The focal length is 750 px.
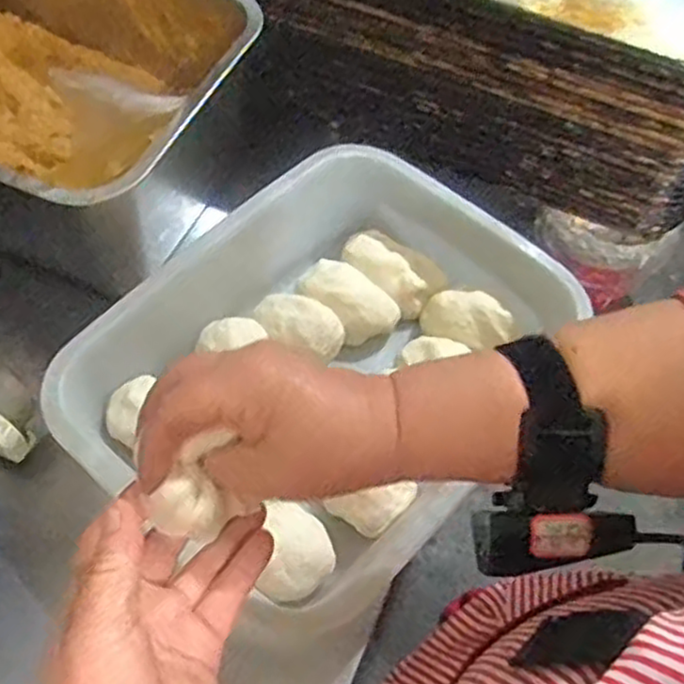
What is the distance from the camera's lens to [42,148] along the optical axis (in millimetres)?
661

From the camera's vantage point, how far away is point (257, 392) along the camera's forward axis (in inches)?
12.48

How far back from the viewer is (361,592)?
0.440 metres

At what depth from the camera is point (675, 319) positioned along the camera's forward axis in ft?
1.054

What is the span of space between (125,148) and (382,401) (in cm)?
33.6

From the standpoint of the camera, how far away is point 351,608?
1.435ft

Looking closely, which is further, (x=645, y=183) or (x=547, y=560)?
(x=645, y=183)

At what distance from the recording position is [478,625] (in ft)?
1.428

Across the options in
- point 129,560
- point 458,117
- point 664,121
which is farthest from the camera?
point 458,117

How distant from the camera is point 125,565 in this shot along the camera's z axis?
0.284 metres

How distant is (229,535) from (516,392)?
0.491ft

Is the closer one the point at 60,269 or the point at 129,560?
the point at 129,560

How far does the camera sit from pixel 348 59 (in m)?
0.673

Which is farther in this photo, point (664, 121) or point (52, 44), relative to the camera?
point (52, 44)

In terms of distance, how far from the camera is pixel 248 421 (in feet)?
1.033

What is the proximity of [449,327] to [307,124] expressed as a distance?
0.275 meters

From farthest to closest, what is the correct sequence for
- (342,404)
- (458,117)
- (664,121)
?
(458,117) > (664,121) > (342,404)

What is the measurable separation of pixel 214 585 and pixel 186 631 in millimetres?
24

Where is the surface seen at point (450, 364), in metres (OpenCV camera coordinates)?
(0.050, 0.011, 0.346)

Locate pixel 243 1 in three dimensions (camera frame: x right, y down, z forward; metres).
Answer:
(-0.081, -0.277, 0.615)

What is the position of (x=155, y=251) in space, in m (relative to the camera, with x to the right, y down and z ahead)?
(-0.154, -0.074, 0.615)

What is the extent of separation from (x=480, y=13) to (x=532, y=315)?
0.237 metres

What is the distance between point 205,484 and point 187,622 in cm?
6.1
